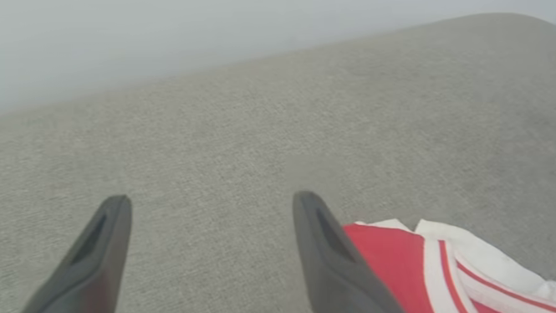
Find the depth of the spot at pixel x=286, y=238. Report lengths in cm.
Roughly 27.9 centimeters

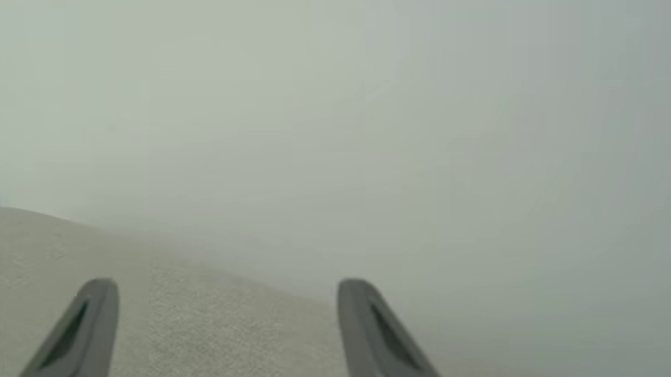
Find the depth of the spot at pixel x=636, y=368. Report lengths in cm.
Roughly 49.7 centimeters

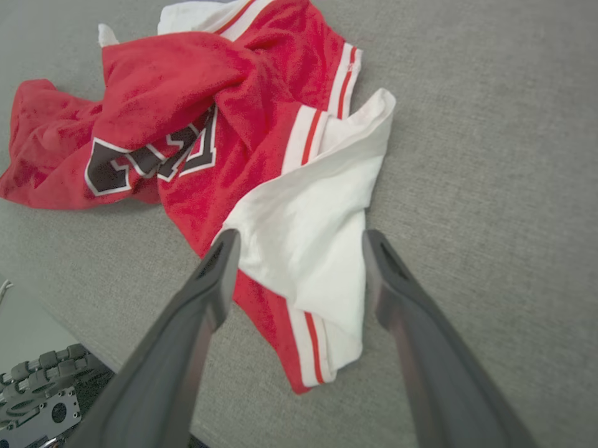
Find the depth of the sleeve at x=309, y=242. Report lengths in cm.
Roughly 16.3 centimeters

